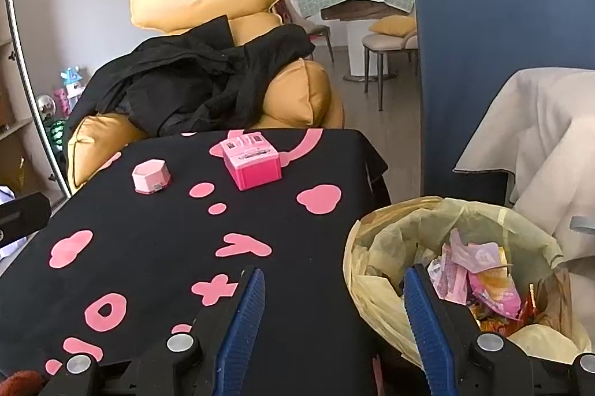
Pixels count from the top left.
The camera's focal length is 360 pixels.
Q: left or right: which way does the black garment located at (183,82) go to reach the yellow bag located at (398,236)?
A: Right
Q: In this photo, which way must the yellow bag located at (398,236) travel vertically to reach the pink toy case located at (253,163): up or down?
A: Up
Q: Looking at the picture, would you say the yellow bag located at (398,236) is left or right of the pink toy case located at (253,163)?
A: Right
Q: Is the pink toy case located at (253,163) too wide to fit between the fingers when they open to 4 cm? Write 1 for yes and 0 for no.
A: 1
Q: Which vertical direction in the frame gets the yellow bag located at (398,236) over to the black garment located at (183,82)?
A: Up
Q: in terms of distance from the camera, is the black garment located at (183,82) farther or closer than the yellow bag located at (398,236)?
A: Farther
